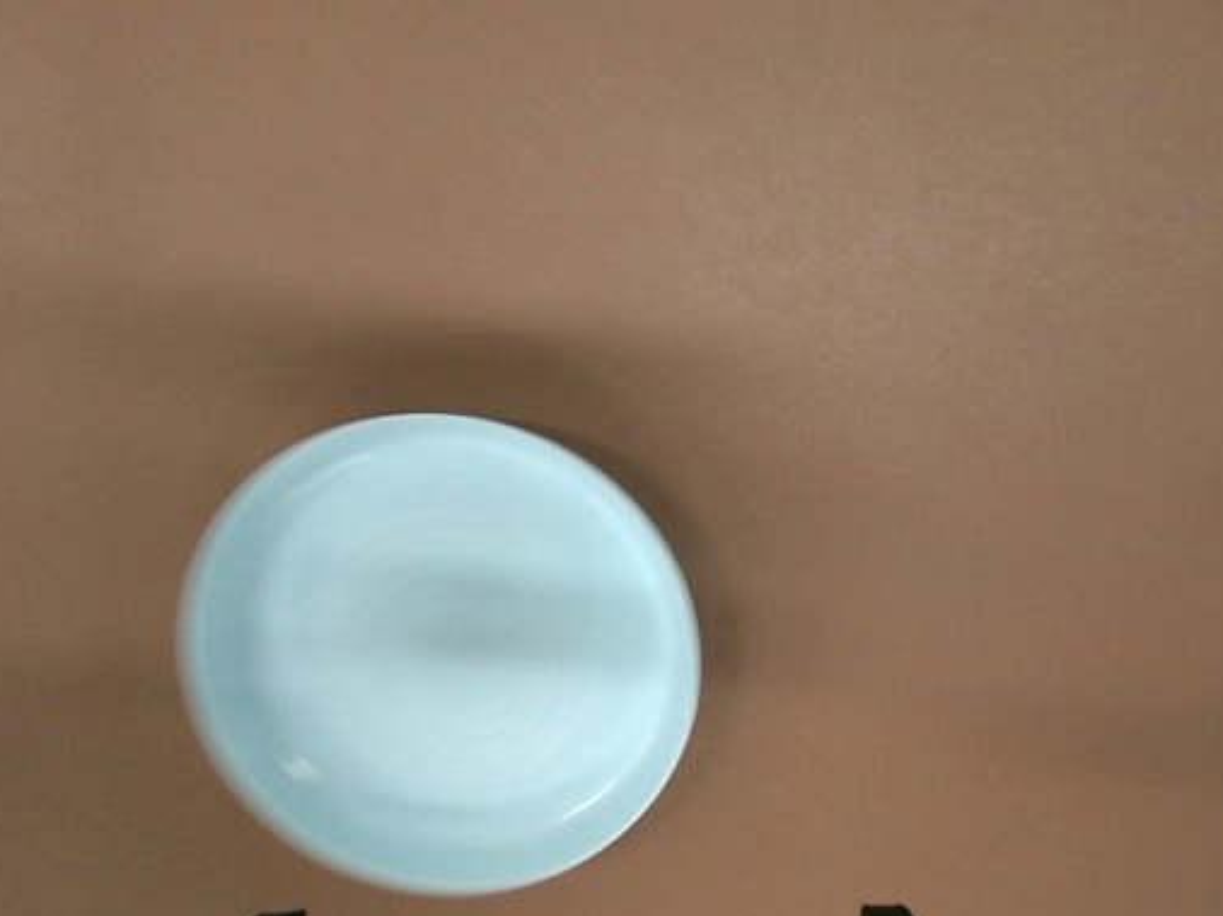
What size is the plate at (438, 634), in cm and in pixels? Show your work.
Actual size ~ 18.8 cm
Edge pixels: (180, 653), (699, 653)
Apparent size = 699 - 180 = 519 px
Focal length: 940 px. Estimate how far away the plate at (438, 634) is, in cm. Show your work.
Distance from the camera = focal length * actual size / apparent size = 940 * 18.8 / 519 = 34.1 cm
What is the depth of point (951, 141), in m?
0.294
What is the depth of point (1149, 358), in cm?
31.2
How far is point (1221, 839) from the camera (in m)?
0.364
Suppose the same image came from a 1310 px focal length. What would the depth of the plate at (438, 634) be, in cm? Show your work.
Distance from the camera = focal length * actual size / apparent size = 1310 * 18.8 / 519 = 47.5 cm
